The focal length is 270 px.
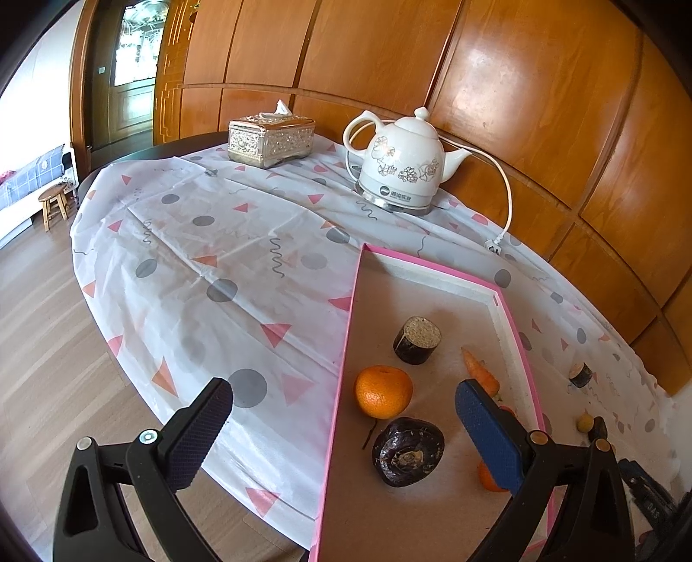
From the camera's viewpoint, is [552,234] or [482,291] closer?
[482,291]

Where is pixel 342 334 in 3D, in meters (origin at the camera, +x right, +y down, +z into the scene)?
(-0.002, 0.029, 0.231)

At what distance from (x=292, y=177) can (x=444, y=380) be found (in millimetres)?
418

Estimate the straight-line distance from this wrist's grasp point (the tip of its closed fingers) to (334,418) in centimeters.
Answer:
3.8

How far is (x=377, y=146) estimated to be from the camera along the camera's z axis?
1.306 ft

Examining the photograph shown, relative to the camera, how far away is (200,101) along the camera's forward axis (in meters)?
0.74

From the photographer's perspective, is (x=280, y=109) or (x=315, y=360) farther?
(x=280, y=109)

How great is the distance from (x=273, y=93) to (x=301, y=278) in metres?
0.69

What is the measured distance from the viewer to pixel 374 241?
1.151 feet

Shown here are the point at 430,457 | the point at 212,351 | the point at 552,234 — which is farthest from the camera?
the point at 552,234

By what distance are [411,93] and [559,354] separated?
57.9cm

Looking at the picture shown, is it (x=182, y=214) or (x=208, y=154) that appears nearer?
(x=182, y=214)

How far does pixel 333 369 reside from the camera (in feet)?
0.67

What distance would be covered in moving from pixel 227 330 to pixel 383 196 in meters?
0.35

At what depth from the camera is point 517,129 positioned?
35.7 cm

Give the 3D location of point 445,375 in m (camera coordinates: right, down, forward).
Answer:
(0.091, 0.066, 0.221)

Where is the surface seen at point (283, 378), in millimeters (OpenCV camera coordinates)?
(-45, 57, 187)

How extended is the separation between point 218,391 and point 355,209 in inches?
14.19

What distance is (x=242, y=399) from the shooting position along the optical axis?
17.0 cm

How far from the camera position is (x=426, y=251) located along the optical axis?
1.193 ft

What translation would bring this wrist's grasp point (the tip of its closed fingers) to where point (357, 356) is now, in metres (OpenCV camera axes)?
(0.011, 0.010, 0.085)

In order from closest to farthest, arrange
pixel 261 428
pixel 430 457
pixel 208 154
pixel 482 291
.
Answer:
1. pixel 430 457
2. pixel 261 428
3. pixel 482 291
4. pixel 208 154

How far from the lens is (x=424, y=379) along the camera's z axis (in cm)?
21.3

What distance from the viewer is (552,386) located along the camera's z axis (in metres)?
0.25

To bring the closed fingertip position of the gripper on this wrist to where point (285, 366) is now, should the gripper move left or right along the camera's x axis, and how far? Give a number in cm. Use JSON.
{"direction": "left", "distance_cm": 4.5}

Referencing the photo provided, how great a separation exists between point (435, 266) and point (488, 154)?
1.152 feet

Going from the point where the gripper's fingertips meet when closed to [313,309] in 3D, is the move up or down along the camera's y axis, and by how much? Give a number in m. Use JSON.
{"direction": "up", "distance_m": 0.027}
